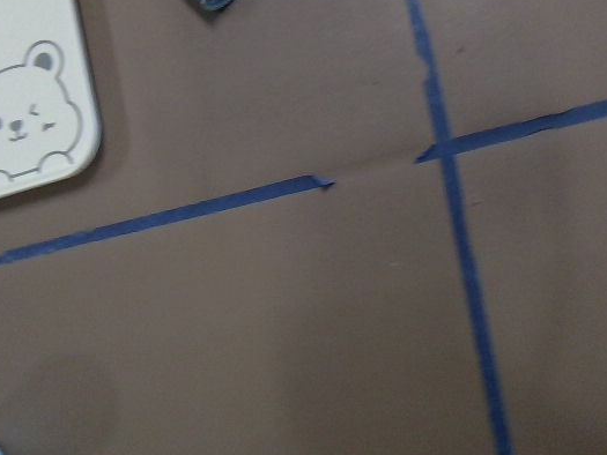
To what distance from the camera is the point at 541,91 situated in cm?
32.3

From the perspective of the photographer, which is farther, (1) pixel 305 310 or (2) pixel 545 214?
(1) pixel 305 310

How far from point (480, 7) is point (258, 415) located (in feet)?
0.992

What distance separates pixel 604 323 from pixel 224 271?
0.787 feet

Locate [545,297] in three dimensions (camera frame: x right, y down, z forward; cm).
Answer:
(14.6, 4.2, 32.3)

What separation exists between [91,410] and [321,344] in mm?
184

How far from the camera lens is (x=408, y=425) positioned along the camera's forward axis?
34.3cm

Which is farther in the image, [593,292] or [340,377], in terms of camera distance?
[340,377]

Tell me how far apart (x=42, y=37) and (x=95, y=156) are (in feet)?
0.339

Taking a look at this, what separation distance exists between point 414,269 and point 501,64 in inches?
5.43

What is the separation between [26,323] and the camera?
411mm

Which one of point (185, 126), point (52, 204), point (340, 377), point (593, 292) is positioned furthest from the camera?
point (52, 204)

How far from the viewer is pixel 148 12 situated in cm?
38.6

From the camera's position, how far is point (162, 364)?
0.384 meters

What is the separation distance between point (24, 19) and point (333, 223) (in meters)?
0.289

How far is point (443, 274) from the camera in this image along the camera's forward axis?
13.27 inches

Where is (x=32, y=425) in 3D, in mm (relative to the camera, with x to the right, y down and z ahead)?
(-207, 152, 409)

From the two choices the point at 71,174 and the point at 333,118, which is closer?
the point at 333,118

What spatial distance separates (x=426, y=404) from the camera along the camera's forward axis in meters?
0.340

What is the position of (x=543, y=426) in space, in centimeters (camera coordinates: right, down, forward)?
(14.5, 12.0, 32.4)

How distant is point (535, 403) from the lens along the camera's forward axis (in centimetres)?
32.5

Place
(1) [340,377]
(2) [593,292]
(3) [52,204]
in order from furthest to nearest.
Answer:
1. (3) [52,204]
2. (1) [340,377]
3. (2) [593,292]

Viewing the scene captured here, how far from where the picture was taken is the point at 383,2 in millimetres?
345
